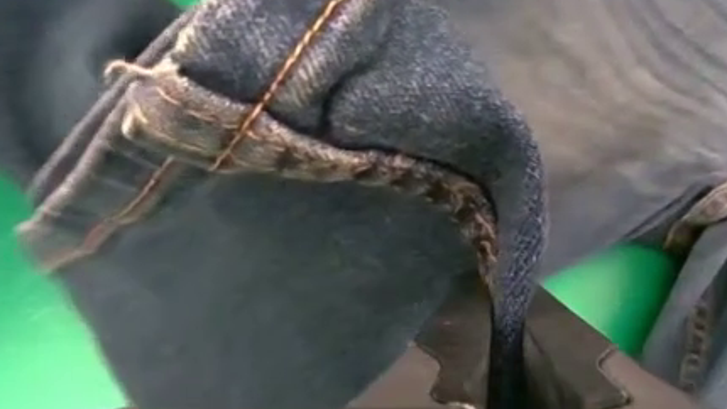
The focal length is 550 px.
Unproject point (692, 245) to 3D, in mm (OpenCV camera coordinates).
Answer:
(187, 24, 290)

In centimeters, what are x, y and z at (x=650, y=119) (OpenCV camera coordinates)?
(18.2, -5.4, 32.8)

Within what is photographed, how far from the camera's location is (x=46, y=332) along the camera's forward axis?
0.274m

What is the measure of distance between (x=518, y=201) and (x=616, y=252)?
245 mm

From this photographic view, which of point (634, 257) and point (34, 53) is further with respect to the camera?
point (634, 257)

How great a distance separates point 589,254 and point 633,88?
13.2 cm

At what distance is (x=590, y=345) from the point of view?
70mm

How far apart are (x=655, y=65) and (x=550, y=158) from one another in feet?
0.415

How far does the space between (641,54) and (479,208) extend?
1.072 ft

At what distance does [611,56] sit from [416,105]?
0.319 metres

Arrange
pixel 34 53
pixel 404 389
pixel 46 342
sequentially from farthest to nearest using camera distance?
pixel 46 342 → pixel 34 53 → pixel 404 389

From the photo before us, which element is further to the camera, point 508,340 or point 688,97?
point 688,97

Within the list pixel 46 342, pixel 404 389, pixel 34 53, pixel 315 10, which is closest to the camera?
pixel 404 389

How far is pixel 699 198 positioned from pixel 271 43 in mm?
293

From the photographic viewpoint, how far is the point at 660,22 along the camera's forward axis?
36.9 centimetres

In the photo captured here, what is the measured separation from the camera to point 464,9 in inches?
14.24

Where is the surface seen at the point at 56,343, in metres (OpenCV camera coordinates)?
(-0.142, 0.065, 0.272)

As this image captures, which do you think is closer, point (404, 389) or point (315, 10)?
point (404, 389)

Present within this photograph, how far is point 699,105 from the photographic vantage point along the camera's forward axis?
1.109 feet

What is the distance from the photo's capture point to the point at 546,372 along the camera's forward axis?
2.63 inches

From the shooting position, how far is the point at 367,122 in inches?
3.63

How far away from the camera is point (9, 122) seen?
170mm

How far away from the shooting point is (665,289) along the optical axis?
0.293m
